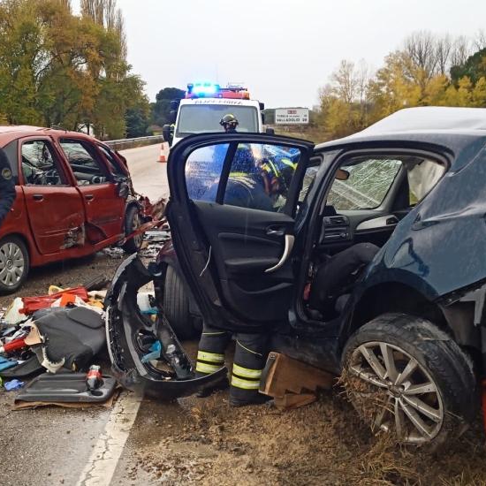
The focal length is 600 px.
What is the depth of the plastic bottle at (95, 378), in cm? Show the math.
Endpoints: (94, 364), (93, 391)
Physical span: about 17.3 cm
Span in the image = sqrt((94 - 93)^2 + (391 - 364)^2) = 27 px
Depth = focal length * physical span / span in the image = 600 * 17.3 / 27 = 384.4 cm
